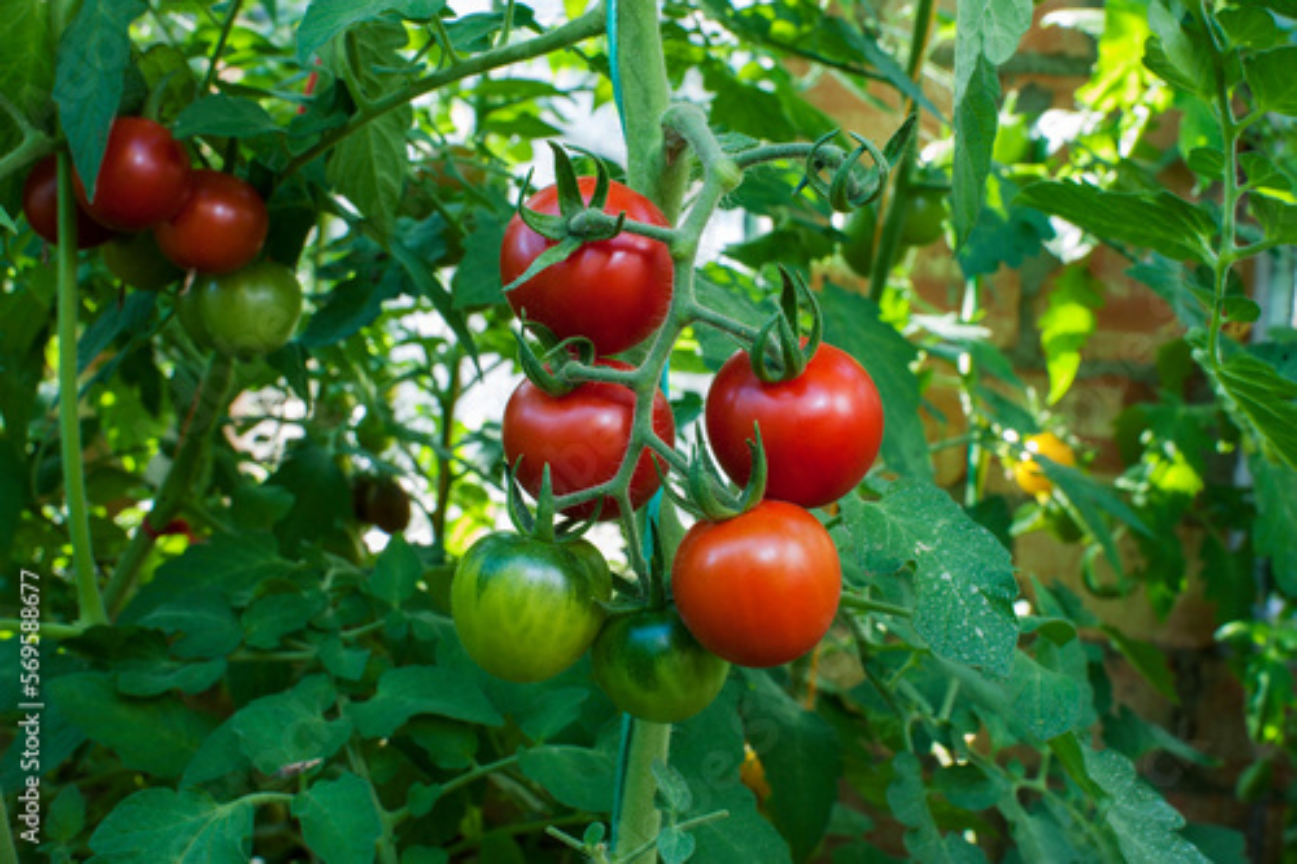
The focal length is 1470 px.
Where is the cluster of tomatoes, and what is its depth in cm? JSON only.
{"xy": [587, 447], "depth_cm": 42.1}
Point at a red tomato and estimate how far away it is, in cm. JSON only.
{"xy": [592, 276], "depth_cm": 41.2}
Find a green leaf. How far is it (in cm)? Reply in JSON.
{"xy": [1127, 216], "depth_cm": 53.6}
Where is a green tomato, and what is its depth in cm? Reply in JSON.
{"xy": [530, 603], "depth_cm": 40.8}
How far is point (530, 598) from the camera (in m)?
0.41
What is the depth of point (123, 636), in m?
0.58
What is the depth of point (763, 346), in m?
0.40
